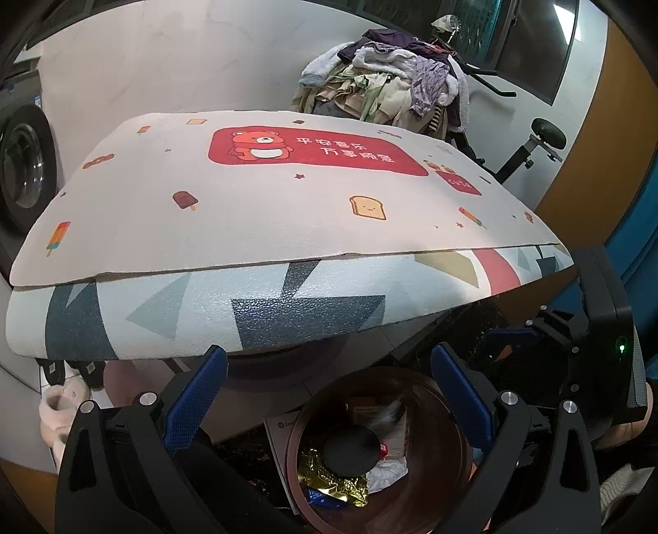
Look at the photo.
Find a gold wrapper. Give the pixel, then the depth in cm.
column 329, row 481, 28.8 cm

Straight-line distance, the patterned foam mat at pixel column 288, row 214 to the point at column 395, row 270 in cm?
around 11.5 cm

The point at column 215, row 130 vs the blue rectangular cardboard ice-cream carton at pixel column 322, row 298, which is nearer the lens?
The camera can't see the blue rectangular cardboard ice-cream carton from here.

